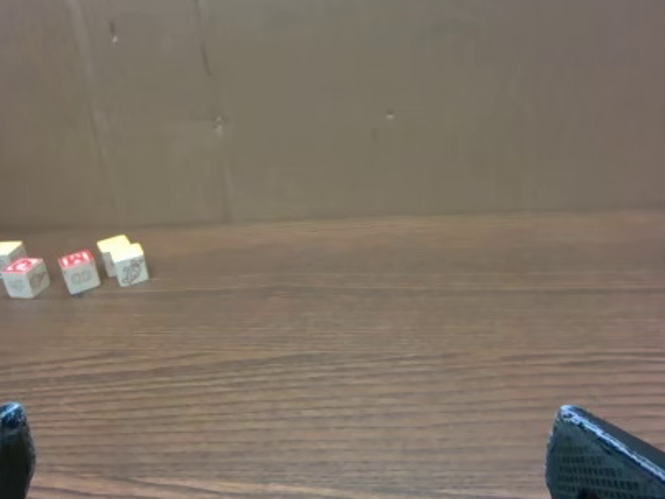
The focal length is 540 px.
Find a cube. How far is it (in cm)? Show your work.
Position in the image: (25, 279)
Opposite edges: (5, 285), (47, 271)
Apparent size = sqrt((47 - 5)^2 + (285 - 271)^2) = 44 px
Physical size ≈ 4.3 cm
Depth = focal length * physical size / apparent size = 540 * 4.3 / 44 = 52.8 cm
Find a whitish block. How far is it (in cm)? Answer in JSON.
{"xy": [7, 251], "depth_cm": 56.3}
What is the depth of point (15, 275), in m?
0.528
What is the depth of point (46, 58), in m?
0.599
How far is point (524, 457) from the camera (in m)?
0.303
